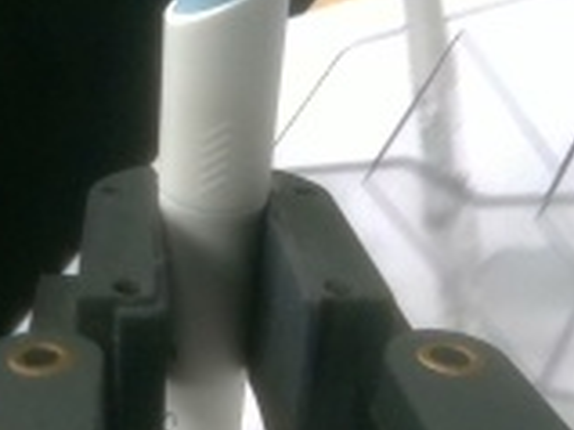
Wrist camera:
Prompt: Which of the two, point [478, 153] or point [406, 373], is further from the camera?
Response: point [478, 153]

Prompt: Can you measure point [279, 316] to point [431, 157]? Answer in centimeters.
Response: around 15.9 centimetres

Prompt: I want to know how far point [431, 157] is from the camera. Answer in centimeters.
Response: around 23.7 centimetres

Prompt: depth from camera for point [380, 345]
Answer in centimeters.
Response: around 7.8 centimetres

Prompt: how about point [279, 316], is it farther than 7 centimetres from the camera
Response: yes

